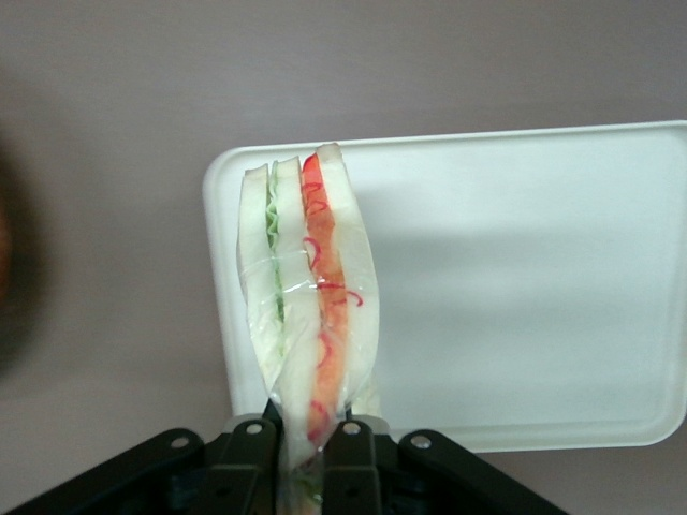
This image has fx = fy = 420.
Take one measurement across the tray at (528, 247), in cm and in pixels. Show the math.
True size ≈ 27.3 cm
Opposite edges: (513, 131), (532, 449)
Size in pixels = √((532 - 513)² + (449 - 131)²) = 319 px
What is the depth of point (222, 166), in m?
0.319
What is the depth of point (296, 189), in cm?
16.3
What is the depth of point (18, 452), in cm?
38.2
